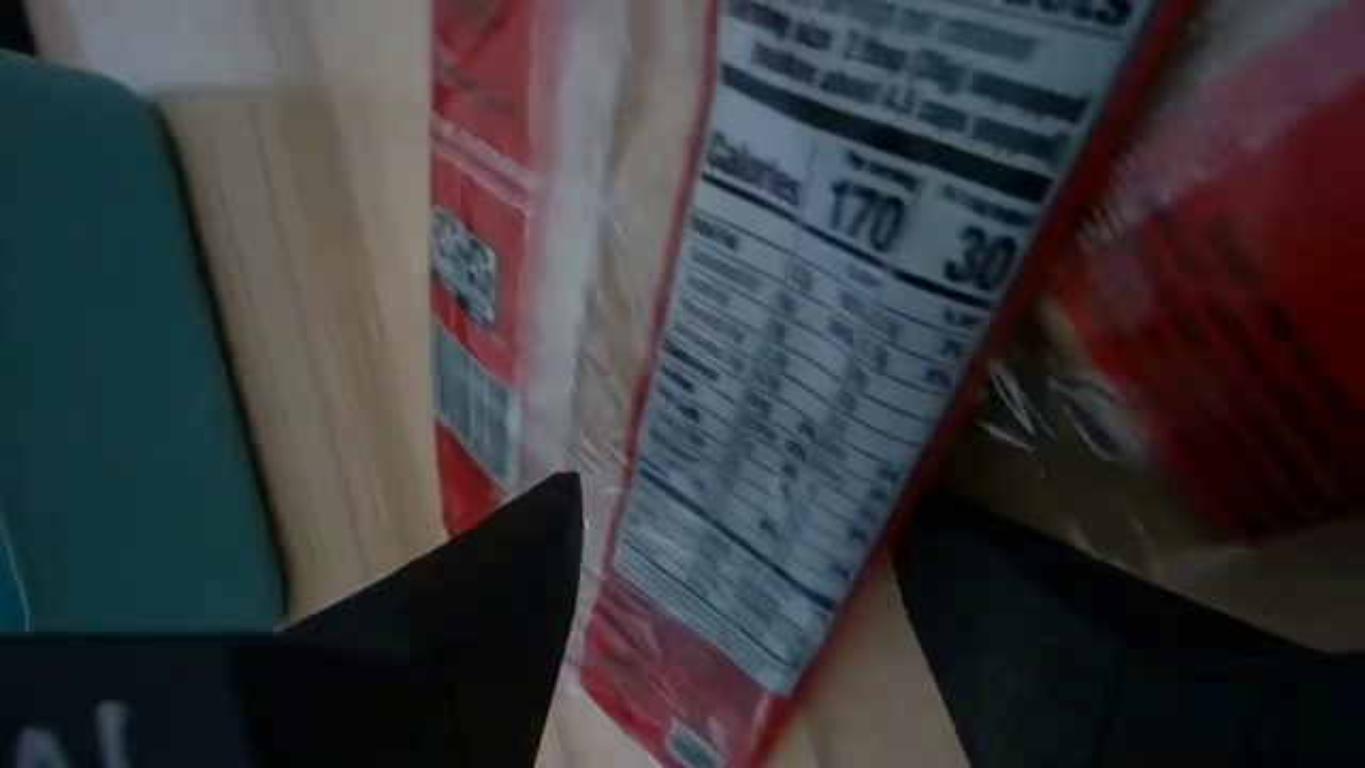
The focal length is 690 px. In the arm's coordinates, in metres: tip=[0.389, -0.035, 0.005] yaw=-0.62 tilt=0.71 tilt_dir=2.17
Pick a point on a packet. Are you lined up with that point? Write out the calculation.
Packet: pixel (834, 365)
Spot straight below the gripper: (757, 509)
Offset right in the image ≈ 0.016 m
Offset up in the image ≈ 0.024 m
Image right, in the arm's axes = (cos(yaw), sin(yaw)) = (cos(-0.62), sin(-0.62)) = (0.814, -0.581)
Image up, in the arm's axes = (-sin(yaw), cos(yaw)) = (0.581, 0.814)
Move = offset right * image right + offset up * image up = 0.016 * (0.814, -0.581) + 0.024 * (0.581, 0.814) = (0.027, 0.010) m
Goal = tip + move = (0.389, -0.035) + (0.027, 0.010) = (0.416, -0.025) m
Distance to move = sqrt(0.027^2 + 0.010^2) = 0.029 m
Lined up (within 0.02 m)? 0.029 >= 0.02, so no
